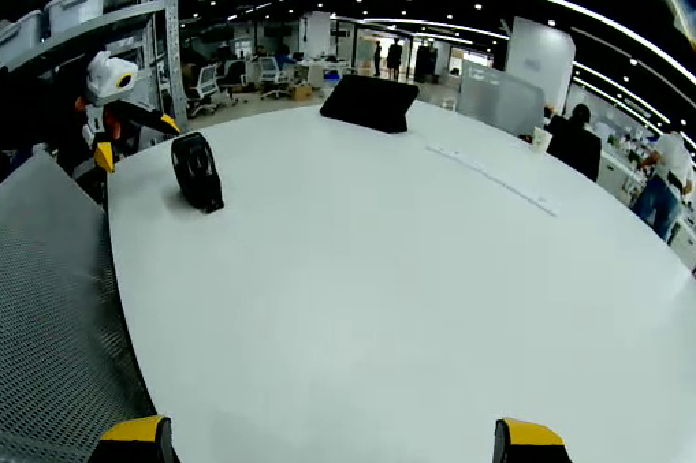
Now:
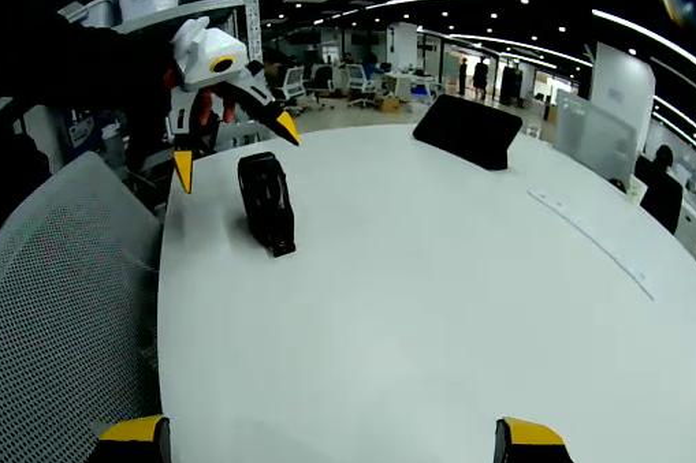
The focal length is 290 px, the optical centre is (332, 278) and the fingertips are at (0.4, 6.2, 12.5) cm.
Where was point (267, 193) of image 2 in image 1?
[198, 162]
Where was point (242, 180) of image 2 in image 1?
[176, 157]
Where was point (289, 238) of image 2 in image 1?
[218, 196]
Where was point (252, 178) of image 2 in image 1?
[185, 152]
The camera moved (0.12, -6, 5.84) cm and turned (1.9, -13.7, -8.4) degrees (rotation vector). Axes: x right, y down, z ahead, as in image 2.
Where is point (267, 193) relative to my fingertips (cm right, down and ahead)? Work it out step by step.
Match in image 1: (198, 162)
Lens distortion: too large to triangulate
Depth by eye: about 28.2 cm
Right of the camera: about -6.6 cm
Down from the camera: about -8.7 cm
Offset = (right, down, depth) - fingertips = (-6.6, -8.7, 28.2) - (0.4, 6.2, 12.5) = (-7.0, -14.9, 15.7) cm
Between the fingers? no
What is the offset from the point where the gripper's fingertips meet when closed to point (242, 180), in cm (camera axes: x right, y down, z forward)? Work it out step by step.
Match in image 1: (176, 157)
Lens distortion: too large to triangulate
Depth by eye: about 30.0 cm
Right of the camera: about -10.0 cm
Down from the camera: about -10.9 cm
Offset = (right, down, depth) - fingertips = (-10.0, -10.9, 30.0) - (0.4, 6.2, 12.5) = (-10.4, -17.1, 17.5) cm
Between the fingers? no
